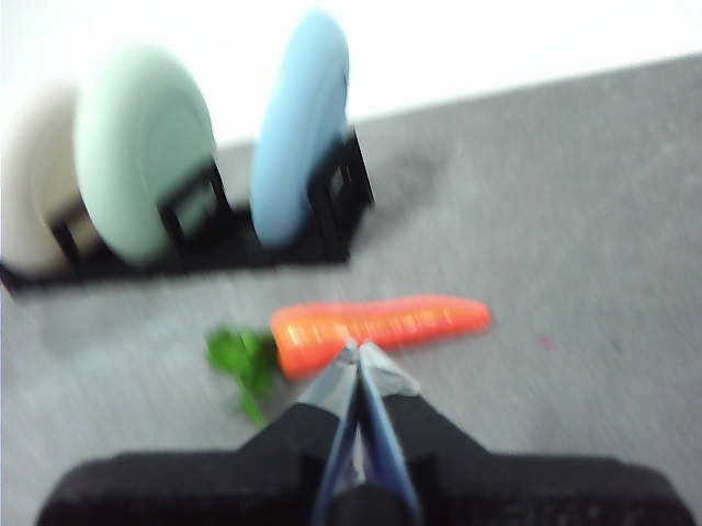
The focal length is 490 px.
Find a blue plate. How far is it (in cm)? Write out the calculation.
Location: (305, 115)
Endpoints: (265, 247), (336, 24)
Span in pixels = √((336 − 265)² + (247 − 24)²) = 234 px
Real span ≈ 18.5 cm
Depth = focal length × real span / span in pixels = 490 × 18.5 / 234 = 38.7 cm
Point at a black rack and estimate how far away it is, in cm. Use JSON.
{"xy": [225, 243], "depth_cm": 49.9}
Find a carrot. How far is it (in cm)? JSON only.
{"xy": [310, 331], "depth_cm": 30.9}
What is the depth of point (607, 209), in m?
0.394
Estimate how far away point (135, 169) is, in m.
0.416
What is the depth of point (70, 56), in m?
0.843
